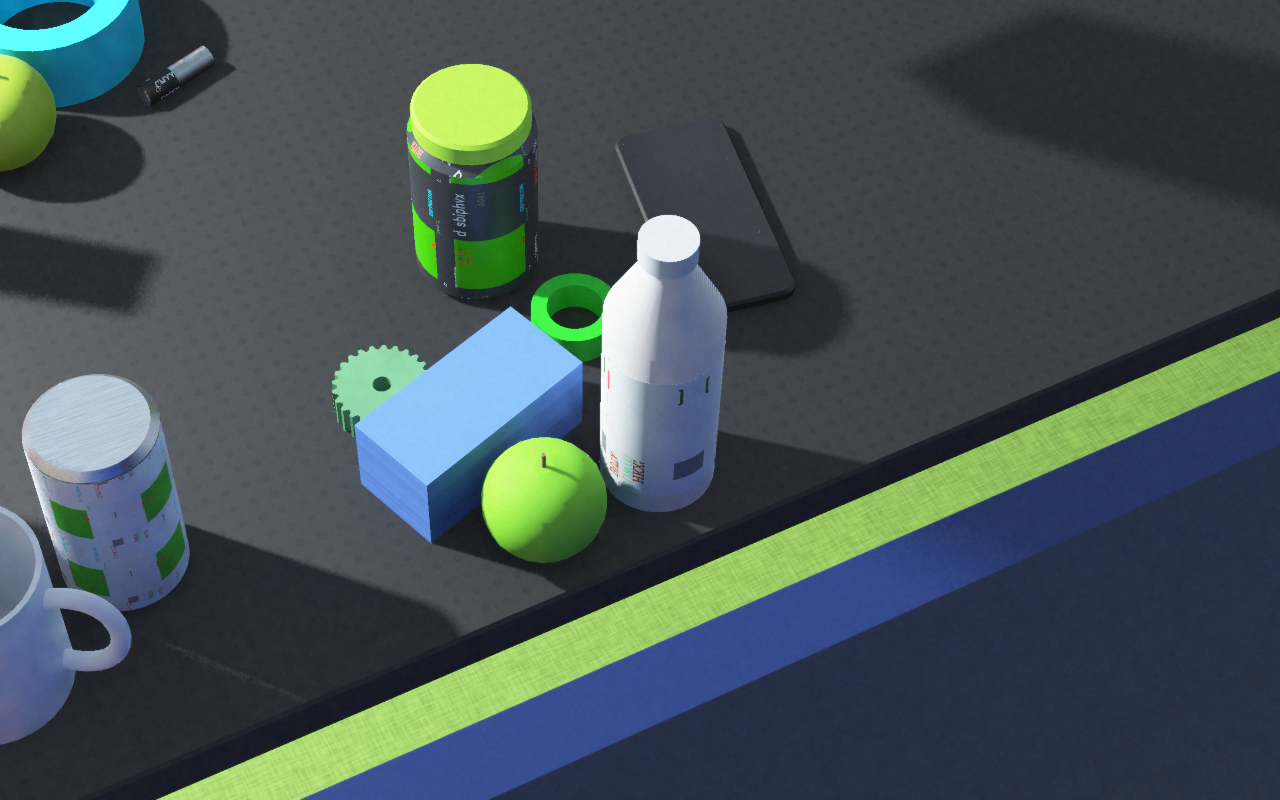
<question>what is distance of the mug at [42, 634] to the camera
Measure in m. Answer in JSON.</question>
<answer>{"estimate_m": 1.13}</answer>
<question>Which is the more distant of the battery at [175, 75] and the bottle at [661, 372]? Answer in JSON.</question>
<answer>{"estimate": "battery"}</answer>
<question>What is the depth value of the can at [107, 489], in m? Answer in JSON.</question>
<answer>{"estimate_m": 1.13}</answer>
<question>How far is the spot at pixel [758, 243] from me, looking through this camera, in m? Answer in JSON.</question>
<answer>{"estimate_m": 1.37}</answer>
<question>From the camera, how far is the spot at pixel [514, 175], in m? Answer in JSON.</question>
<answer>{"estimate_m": 1.27}</answer>
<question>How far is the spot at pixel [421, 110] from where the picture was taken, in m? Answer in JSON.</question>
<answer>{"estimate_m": 1.26}</answer>
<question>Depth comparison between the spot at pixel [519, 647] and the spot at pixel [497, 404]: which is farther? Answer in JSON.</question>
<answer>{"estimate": "spot at pixel [519, 647]"}</answer>
